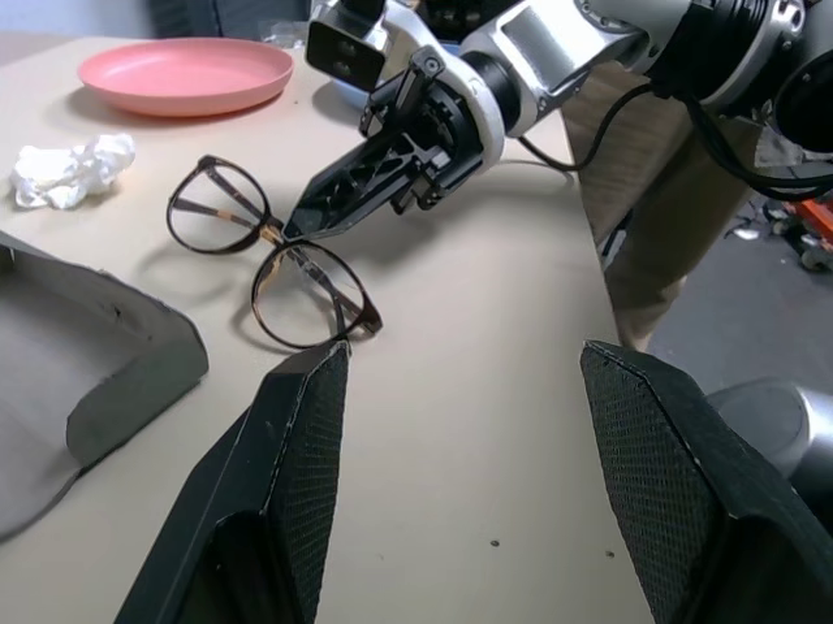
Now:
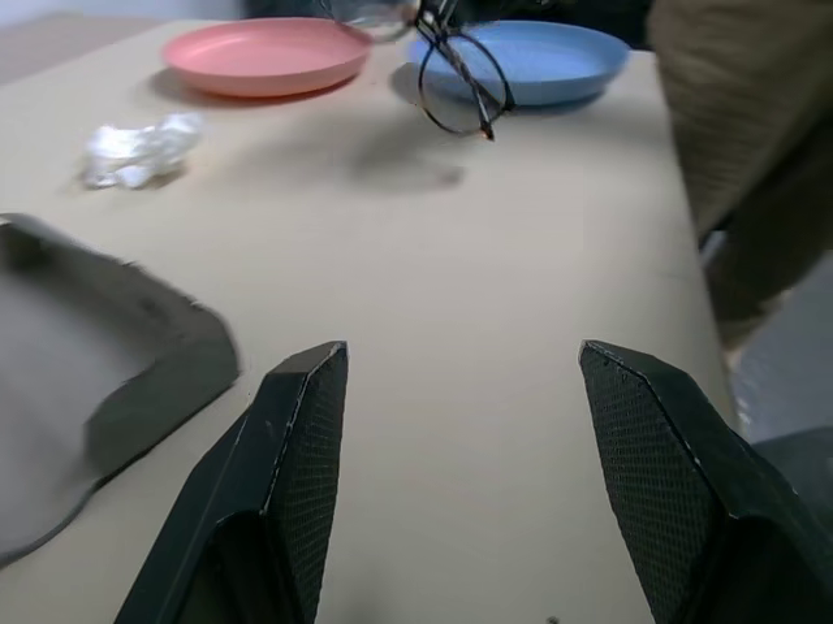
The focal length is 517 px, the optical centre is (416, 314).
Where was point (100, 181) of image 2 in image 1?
[31, 202]
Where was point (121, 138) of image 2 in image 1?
[51, 158]
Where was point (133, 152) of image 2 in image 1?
[64, 173]
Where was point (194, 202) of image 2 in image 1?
[133, 219]
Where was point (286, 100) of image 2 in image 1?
[213, 119]
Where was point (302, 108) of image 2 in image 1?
[230, 126]
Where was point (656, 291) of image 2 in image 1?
[562, 277]
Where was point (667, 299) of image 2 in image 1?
[571, 283]
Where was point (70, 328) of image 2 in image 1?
[26, 342]
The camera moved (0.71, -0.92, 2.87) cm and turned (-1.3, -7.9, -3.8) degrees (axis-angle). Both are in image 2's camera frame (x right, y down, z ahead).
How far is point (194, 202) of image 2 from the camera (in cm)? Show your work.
Match in image 1: (133, 219)
Lens distortion: small
Corrected for the turn = (133, 219) rotated by (1.3, 7.9, 3.8) degrees = (225, 198)
Disparity in x = 225 - 194 = 31 px
Pixels from centre = 225 - 416 = -191 px
Depth = (focal length * move right - pixels from centre * move ahead) / disparity = (517 * 0.71 - (-191) * 2.87) / 31 = (367.07 - (-548.17)) / 31 = 915.24 / 31 = 29.5 cm
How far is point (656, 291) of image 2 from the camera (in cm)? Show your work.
Match in image 1: (562, 277)
Lens distortion: small
Corrected for the turn = (562, 277) rotated by (1.3, 7.9, 3.8) degrees = (646, 276)
Disparity in y = 276 - 291 = -15 px
Pixels from centre = 276 - 314 = -38 px
Depth = (focal length * move down - pixels from centre * move ahead) / disparity = (517 * (-0.92) - (-38) * 2.87) / (-15) = (-475.64 - (-109.06)) / (-15) = -366.58 / (-15) = 24.4 cm
